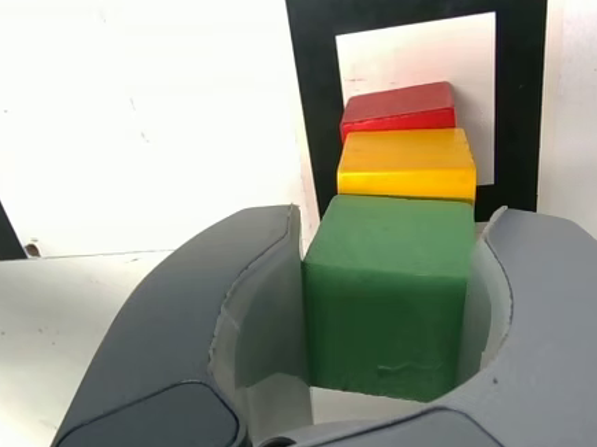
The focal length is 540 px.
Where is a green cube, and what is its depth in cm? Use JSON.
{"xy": [387, 263], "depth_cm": 12.4}
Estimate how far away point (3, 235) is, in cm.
29.4
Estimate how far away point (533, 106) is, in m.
0.215
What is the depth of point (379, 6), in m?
0.206
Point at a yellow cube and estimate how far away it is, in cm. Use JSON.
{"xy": [397, 163], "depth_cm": 16.2}
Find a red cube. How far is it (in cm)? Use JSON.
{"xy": [424, 106], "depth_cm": 19.2}
